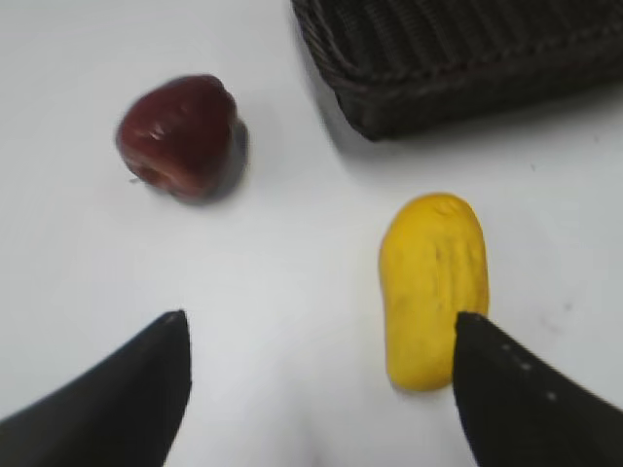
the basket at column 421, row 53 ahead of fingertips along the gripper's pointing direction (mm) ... 275
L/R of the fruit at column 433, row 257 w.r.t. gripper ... right
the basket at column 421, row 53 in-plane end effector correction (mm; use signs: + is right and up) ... +75, +63
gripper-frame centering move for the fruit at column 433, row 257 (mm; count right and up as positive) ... +63, -40
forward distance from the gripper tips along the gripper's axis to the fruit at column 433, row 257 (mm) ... 140
